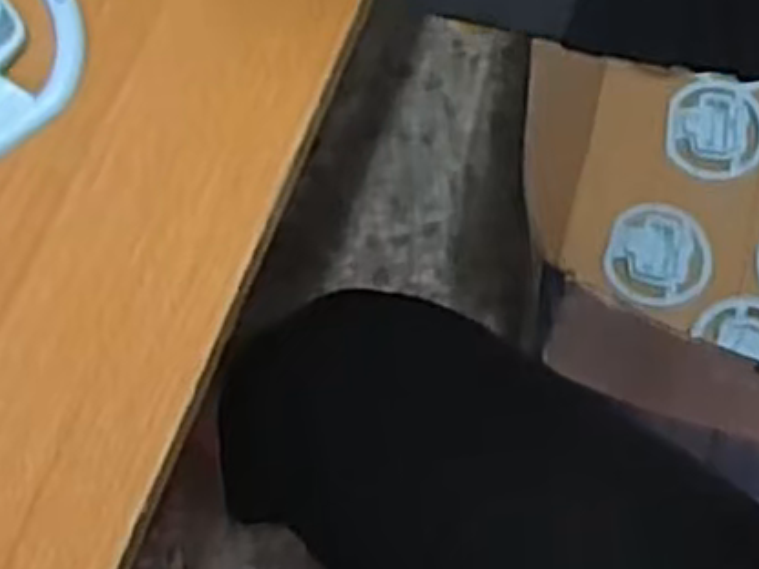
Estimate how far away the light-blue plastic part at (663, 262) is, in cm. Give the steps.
Edge pixels: (602, 257), (712, 257)
Physical size ~ 10.3 cm
Apparent size = 712 - 602 = 110 px
Focal length ~ 1240 px
Depth = focal length * physical size / apparent size = 1240 * 10.3 / 110 = 116.1 cm
